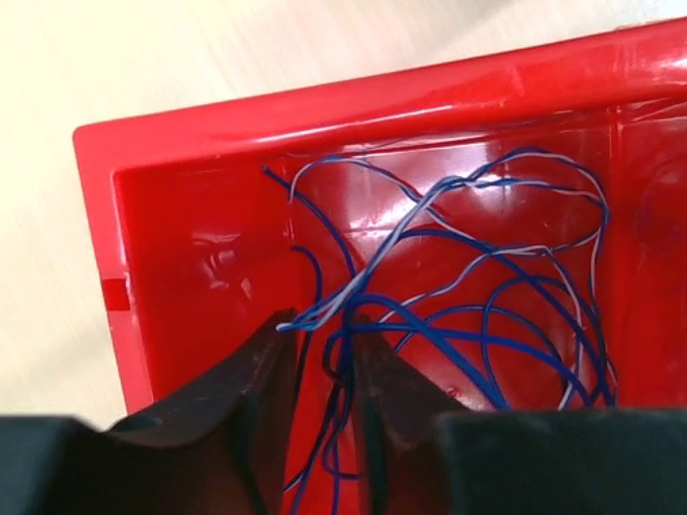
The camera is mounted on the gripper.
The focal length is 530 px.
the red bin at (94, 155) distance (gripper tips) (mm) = 73
